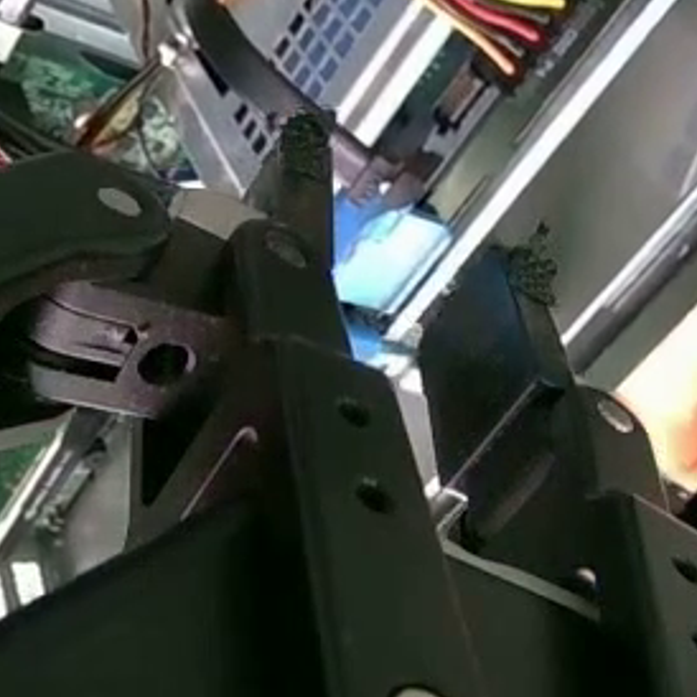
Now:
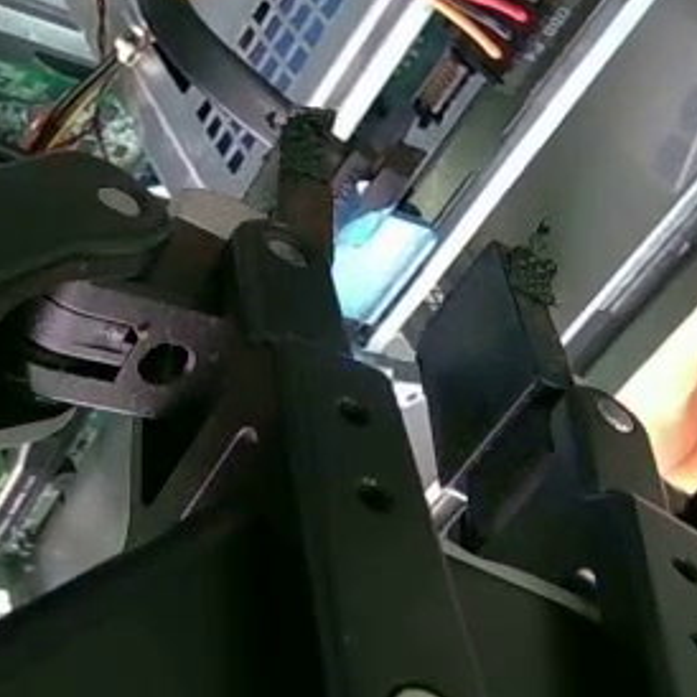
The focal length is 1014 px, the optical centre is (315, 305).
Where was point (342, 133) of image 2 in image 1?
[366, 138]
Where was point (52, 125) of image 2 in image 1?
[98, 122]
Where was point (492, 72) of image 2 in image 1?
[505, 86]
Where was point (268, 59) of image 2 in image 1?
[301, 67]
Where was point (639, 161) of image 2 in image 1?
[645, 168]
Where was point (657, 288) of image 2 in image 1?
[658, 288]
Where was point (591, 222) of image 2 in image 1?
[599, 225]
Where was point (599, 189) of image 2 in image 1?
[607, 194]
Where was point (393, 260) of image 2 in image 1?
[410, 256]
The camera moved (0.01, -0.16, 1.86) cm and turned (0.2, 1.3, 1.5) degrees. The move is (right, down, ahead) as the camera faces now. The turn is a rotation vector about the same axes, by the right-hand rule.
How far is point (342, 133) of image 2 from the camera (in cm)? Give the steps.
In image 1: (366, 138)
Lens distortion: small
With the camera's turn undone = (366, 138) rotated by (-0.2, -1.3, -1.5) degrees = (339, 141)
Parallax in y = 141 − 133 = 8 px, too small to triangulate
Estimated depth ≈ 19.1 cm
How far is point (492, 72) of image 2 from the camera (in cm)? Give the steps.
In image 1: (505, 86)
Lens distortion: small
With the camera's turn undone = (505, 86) rotated by (-0.2, -1.3, -1.5) degrees = (475, 86)
Parallax in x = 475 − 492 = -17 px
Pixels from centre = 475 − 315 = 160 px
Depth = (focal length × move right − pixels from centre × move ahead) ÷ parallax = (1014 × 0.01 − 160 × 1.86) ÷ (-17) = (10.14 − 297.6) ÷ (-17) = -287.46 ÷ (-17) = 16.9 cm
